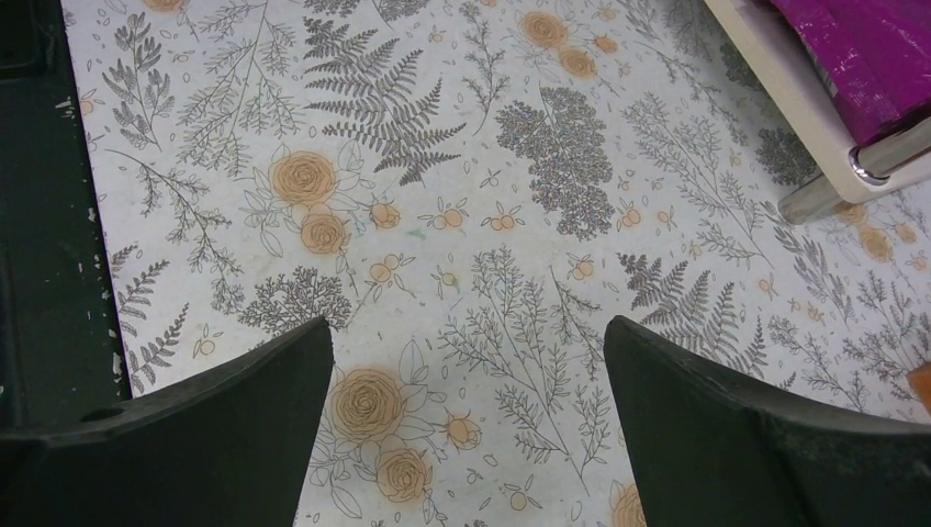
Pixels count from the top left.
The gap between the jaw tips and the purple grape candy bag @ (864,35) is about 31.7 cm.
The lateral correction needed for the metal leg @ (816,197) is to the right.
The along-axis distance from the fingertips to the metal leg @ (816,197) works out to 17.9 cm.
